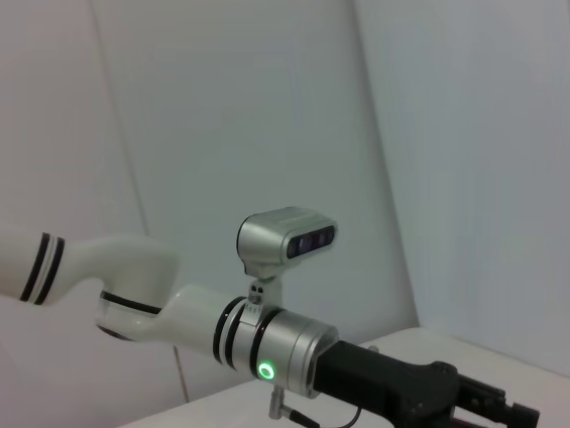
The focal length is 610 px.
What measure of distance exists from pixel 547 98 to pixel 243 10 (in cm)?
38.8

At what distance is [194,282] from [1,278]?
335 mm

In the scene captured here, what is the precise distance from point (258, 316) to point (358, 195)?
0.40 m

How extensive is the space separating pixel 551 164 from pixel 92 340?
0.56 metres

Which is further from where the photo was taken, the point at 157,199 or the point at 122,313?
the point at 157,199

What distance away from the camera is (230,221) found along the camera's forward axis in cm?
79.1

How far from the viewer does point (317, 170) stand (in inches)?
32.24

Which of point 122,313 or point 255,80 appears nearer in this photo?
point 122,313

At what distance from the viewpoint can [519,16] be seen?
0.57 m

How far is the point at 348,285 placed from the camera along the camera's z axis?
2.772 ft

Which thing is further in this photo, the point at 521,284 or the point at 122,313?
the point at 521,284

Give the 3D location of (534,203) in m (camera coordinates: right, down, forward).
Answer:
(0.250, -0.011, 0.615)

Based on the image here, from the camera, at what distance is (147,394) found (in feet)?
2.54

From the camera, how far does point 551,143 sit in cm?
57.6

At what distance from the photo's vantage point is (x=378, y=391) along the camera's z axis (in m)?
0.43

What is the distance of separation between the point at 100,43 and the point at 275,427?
0.48m

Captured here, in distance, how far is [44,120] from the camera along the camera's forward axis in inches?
28.31

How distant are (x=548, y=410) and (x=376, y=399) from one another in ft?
0.83

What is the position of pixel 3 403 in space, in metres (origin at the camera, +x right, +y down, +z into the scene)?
(-0.332, 0.224, 0.729)

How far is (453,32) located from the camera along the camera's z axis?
654mm

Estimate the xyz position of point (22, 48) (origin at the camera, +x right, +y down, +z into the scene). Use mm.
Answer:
(-298, -187, 707)
